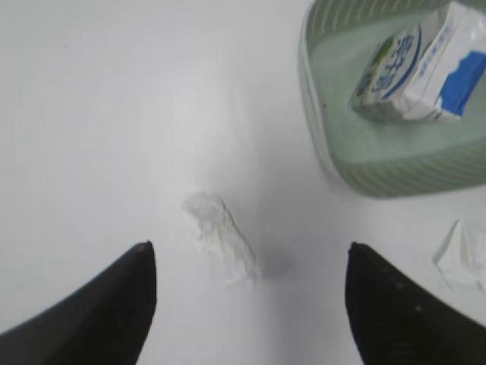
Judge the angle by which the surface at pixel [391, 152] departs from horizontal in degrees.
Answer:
About 4 degrees
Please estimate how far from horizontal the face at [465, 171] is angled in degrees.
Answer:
About 79 degrees
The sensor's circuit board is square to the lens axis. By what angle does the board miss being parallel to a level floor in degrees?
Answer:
About 6 degrees
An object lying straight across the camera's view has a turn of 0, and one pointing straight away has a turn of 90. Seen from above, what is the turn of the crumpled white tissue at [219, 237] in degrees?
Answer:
About 58 degrees
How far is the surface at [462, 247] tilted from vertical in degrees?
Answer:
About 71 degrees
